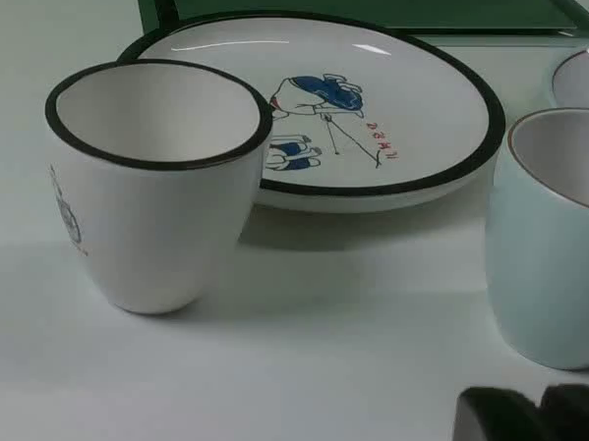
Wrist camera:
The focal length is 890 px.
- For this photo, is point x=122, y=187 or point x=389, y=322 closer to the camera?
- Point x=122, y=187
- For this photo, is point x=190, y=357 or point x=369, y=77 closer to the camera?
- Point x=190, y=357
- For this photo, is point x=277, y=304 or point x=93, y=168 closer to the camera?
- Point x=93, y=168
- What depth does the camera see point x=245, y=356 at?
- 32.0 centimetres
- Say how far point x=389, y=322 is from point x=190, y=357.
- 8.0 centimetres
